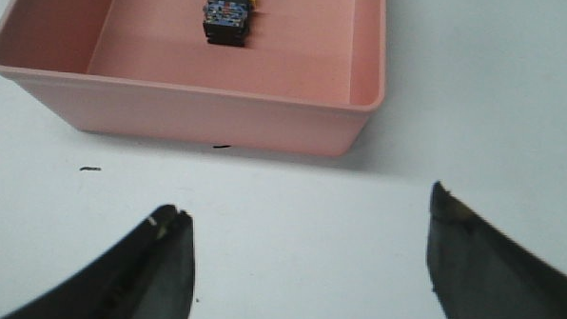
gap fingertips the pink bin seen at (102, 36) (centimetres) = 35.4
